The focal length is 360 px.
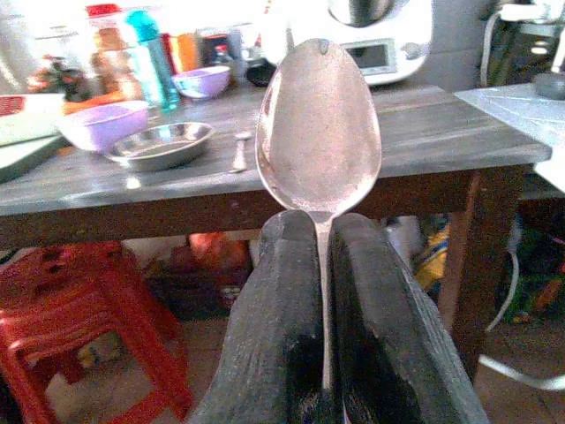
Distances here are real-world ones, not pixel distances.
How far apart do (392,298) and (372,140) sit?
0.235ft

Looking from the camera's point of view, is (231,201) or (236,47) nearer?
(231,201)

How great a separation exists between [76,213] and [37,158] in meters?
0.203

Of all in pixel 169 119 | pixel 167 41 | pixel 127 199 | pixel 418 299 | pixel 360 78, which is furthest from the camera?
pixel 167 41

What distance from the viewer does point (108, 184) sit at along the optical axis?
469 mm

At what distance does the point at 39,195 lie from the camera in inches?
18.54

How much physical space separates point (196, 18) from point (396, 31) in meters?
0.550

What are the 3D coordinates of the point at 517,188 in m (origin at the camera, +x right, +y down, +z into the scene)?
(0.292, -0.023, 0.439)

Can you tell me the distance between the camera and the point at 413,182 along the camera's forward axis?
17.54 inches

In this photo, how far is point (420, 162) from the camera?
407 mm

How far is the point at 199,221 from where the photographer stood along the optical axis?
0.478 metres

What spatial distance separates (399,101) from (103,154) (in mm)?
519

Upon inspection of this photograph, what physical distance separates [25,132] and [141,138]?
26.4 cm

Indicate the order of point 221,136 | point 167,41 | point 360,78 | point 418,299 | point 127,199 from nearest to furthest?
point 418,299
point 360,78
point 127,199
point 221,136
point 167,41

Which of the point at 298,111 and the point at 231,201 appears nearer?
the point at 298,111

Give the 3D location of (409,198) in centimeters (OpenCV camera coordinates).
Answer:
(16.5, -1.1, 45.9)

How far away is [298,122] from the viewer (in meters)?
0.125

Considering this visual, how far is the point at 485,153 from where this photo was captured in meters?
0.401

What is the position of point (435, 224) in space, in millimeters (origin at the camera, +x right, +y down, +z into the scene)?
(403, 46, 930)

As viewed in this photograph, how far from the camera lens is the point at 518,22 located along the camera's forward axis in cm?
74.0

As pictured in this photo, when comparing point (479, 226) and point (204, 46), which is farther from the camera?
point (204, 46)

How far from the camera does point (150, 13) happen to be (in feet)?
3.175

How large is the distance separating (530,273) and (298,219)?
1035mm
